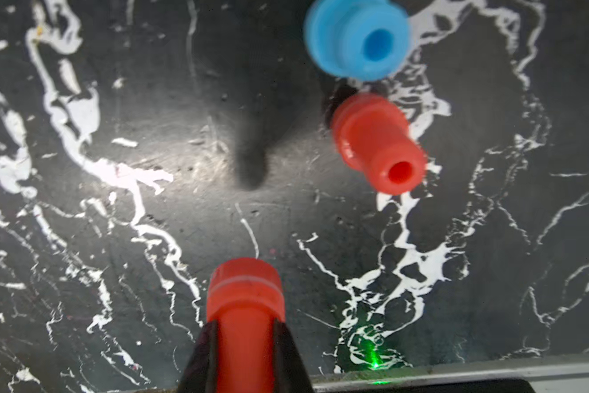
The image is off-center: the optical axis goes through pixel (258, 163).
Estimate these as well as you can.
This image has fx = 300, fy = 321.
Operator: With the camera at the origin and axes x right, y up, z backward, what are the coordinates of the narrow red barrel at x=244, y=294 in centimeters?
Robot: -0.2, -3.6, -9.0
